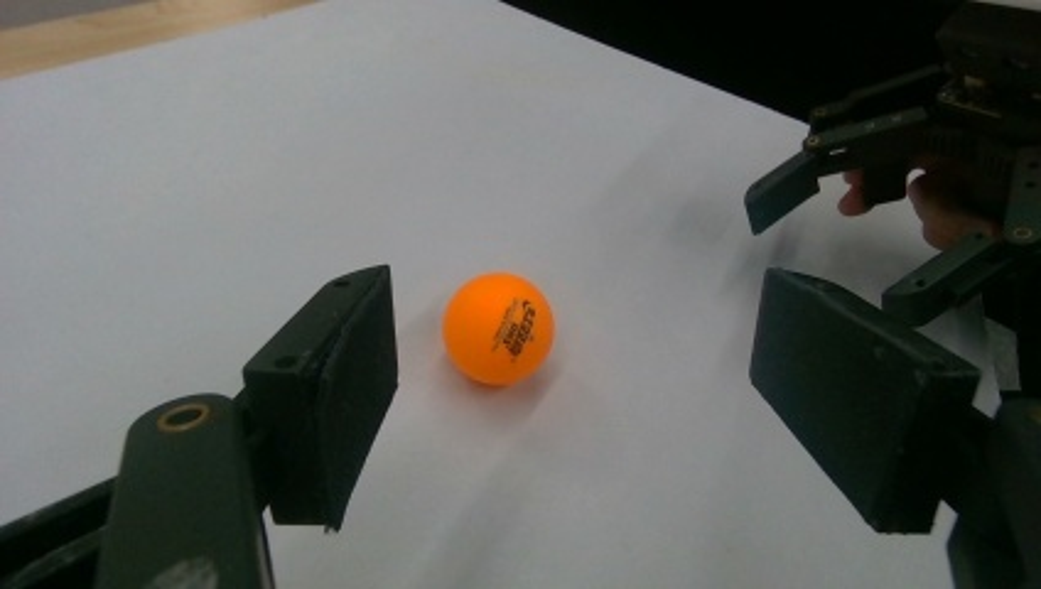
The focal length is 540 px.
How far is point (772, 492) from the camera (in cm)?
19.3
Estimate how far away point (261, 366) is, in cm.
6.6
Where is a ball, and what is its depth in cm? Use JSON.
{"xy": [497, 325], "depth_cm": 17.6}
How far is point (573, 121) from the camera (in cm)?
36.2
